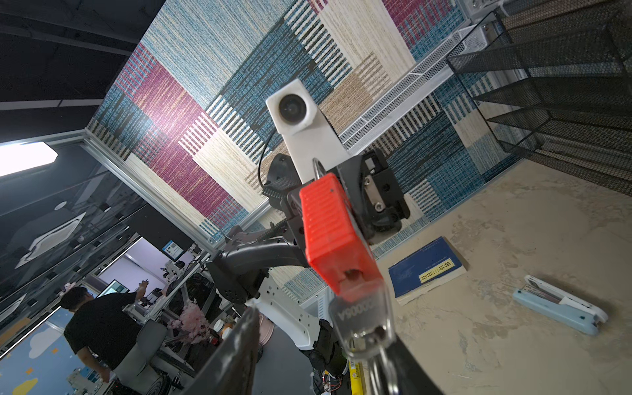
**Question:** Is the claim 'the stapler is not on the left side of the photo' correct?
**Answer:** yes

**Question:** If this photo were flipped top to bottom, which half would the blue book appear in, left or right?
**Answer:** right

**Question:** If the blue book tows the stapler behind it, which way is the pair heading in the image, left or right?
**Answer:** left

